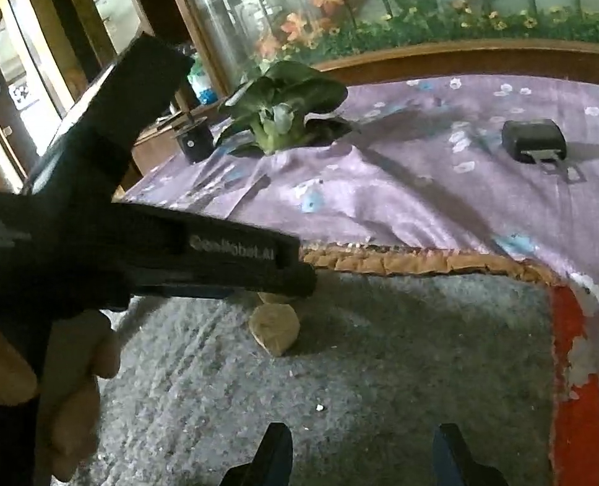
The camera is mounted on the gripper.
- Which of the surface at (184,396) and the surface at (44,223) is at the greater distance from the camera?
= surface at (184,396)
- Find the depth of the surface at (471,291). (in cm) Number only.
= 16.8
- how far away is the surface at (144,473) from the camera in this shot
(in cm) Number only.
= 15.7
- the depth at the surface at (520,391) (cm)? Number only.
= 12.0
